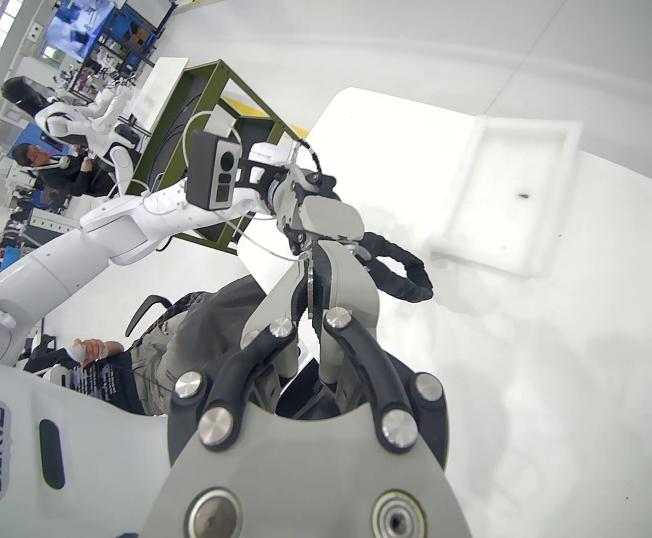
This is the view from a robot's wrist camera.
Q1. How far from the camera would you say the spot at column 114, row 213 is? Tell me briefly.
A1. Roughly 37.7 centimetres.

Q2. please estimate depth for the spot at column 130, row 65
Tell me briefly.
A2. That's 407.6 centimetres.

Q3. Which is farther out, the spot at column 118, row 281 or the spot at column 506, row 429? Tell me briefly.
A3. My answer is the spot at column 118, row 281.

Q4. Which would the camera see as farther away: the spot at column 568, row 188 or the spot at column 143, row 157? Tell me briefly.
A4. Looks like the spot at column 143, row 157.

